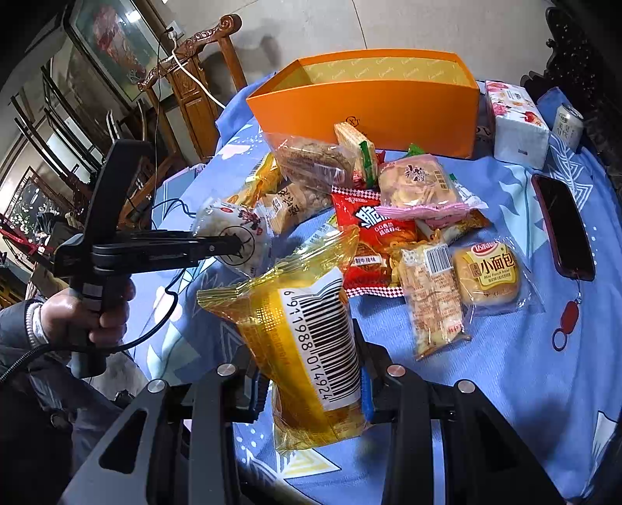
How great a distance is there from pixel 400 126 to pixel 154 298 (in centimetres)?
44.0

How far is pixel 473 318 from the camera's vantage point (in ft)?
0.588

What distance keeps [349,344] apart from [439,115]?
0.298 metres

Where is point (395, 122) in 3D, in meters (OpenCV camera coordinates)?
(0.111, -0.189, 0.265)

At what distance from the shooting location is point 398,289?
0.199 metres

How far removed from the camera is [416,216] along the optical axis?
193 millimetres

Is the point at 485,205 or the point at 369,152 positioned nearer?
the point at 485,205

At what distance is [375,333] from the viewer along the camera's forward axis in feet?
0.664

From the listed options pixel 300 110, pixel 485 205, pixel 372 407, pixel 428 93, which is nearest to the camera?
pixel 372 407

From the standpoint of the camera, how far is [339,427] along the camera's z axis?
8.5 centimetres

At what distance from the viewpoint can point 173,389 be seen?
65mm

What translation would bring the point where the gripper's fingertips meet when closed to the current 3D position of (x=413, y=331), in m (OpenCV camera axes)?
(0.082, 0.018, 0.050)

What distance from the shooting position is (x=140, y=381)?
2.966 ft

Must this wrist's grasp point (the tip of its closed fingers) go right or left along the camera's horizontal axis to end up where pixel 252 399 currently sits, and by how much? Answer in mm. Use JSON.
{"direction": "left", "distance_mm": 20}

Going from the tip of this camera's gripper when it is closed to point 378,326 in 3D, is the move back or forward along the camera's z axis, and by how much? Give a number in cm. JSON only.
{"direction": "forward", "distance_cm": 7.6}

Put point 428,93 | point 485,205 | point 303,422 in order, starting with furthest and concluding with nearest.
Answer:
point 428,93
point 485,205
point 303,422

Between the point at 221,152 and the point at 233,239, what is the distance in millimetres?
353

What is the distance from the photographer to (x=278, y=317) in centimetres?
7.7

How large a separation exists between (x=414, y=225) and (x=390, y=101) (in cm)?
16.9

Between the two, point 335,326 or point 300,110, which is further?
point 300,110

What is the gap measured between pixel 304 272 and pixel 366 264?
0.116m

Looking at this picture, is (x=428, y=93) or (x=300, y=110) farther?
(x=300, y=110)

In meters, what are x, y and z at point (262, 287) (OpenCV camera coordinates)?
(-0.018, 0.008, 0.087)

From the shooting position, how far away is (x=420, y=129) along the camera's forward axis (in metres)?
0.259

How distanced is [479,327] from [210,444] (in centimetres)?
22.0

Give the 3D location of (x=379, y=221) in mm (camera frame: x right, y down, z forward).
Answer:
(62, -40, 214)

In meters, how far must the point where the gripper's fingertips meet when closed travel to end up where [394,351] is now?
0.100
